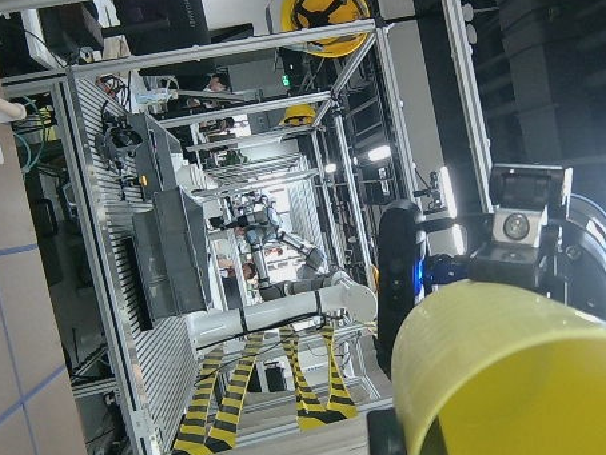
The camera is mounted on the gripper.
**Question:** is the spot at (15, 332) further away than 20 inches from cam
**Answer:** yes

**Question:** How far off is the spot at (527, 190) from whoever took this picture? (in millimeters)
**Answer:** That's 222 millimeters.

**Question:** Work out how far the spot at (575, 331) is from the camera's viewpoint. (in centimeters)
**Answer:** About 12.4 centimeters from the camera.

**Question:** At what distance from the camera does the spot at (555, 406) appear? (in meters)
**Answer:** The depth is 0.185 meters.

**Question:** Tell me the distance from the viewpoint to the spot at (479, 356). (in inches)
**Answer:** 5.1 inches from the camera.

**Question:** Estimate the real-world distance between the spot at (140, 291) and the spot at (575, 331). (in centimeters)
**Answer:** About 201.3 centimeters apart.

